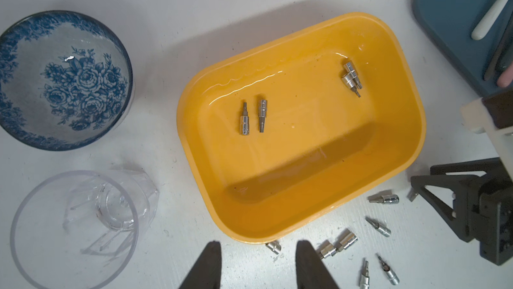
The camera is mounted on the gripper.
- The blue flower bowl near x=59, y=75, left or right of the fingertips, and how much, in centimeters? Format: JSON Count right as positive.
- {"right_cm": -18.8}
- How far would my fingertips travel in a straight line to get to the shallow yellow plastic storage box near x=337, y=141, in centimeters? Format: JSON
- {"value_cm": 23.2}
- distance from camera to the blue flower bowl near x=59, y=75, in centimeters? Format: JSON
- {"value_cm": 22.4}
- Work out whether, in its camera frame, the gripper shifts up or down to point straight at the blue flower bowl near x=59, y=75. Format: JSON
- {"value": "up"}
